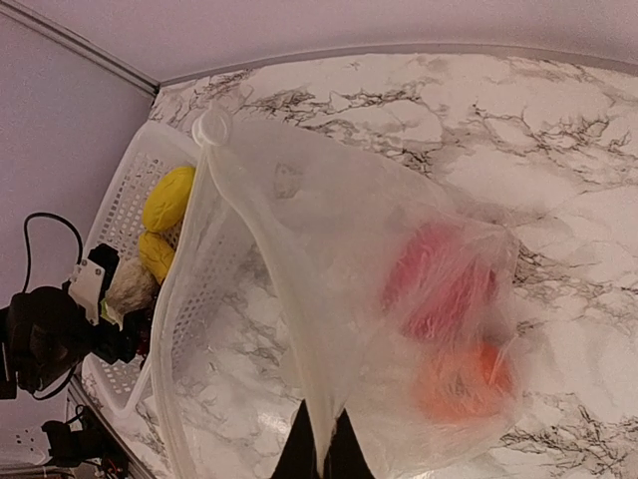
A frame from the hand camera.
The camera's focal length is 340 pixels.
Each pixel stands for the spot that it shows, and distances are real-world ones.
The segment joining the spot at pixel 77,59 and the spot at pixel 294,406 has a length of seventy-eight centimetres.
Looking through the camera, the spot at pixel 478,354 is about twenty-five centimetres away.
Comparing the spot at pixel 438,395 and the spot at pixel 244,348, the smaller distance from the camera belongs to the spot at pixel 438,395.
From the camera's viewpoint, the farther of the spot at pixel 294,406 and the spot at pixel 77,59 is the spot at pixel 77,59.
